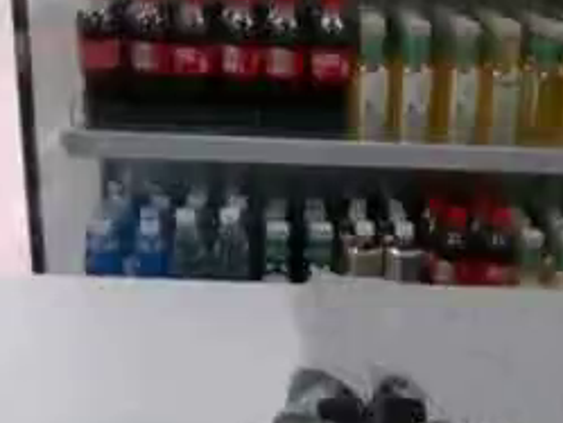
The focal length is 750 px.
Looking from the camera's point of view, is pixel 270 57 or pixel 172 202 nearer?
pixel 270 57

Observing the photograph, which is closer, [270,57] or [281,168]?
[270,57]

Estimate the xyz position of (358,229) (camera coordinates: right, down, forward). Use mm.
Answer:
(130, 30, 1248)

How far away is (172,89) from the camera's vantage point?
3.959 feet

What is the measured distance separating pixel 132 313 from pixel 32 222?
0.769 meters

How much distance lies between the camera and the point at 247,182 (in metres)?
1.426

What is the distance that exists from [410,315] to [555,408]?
0.109 meters

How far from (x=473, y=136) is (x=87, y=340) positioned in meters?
0.928

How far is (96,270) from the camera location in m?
1.253

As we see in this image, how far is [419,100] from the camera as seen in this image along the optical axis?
3.913ft

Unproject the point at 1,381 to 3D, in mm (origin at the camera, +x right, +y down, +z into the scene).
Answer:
(-132, 80, 359)

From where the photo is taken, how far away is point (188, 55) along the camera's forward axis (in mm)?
1173

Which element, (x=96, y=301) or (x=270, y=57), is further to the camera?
(x=270, y=57)

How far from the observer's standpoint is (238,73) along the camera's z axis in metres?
1.182

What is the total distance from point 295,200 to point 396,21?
0.388 metres

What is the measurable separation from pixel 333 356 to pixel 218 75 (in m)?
0.862

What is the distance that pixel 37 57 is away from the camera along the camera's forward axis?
1110 millimetres

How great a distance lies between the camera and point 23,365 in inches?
14.70

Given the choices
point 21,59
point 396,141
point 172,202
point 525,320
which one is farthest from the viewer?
point 172,202

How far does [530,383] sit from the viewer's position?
364 mm

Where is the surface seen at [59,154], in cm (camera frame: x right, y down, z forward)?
(-34.6, -8.8, 119.5)

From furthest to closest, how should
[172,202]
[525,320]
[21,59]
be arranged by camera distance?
[172,202], [21,59], [525,320]

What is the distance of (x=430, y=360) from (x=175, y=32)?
89.6 centimetres
